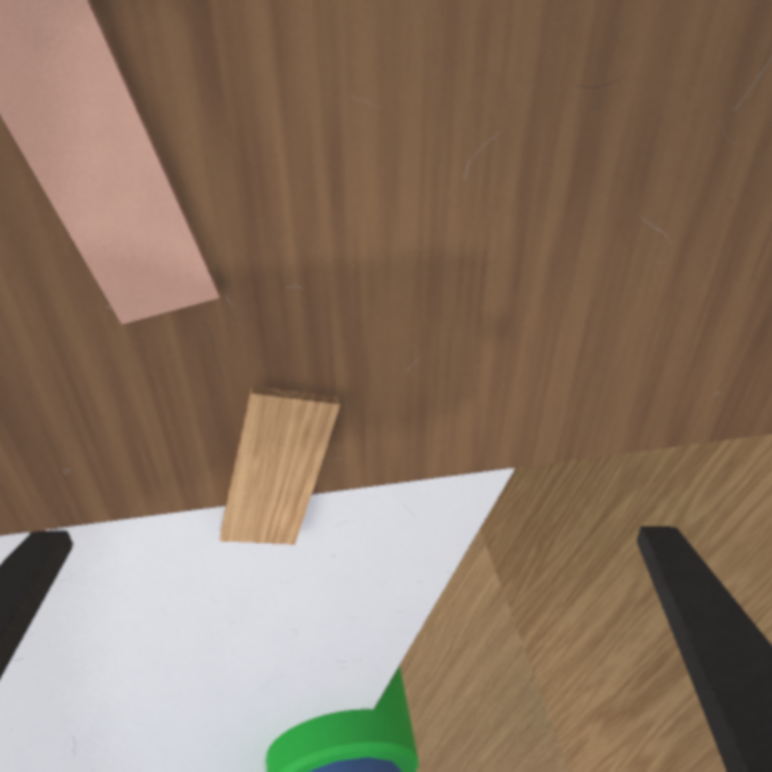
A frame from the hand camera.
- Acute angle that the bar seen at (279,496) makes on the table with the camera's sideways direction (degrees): 73
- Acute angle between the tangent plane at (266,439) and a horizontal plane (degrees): 0
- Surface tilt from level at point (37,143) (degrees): 0
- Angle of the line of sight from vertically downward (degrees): 38
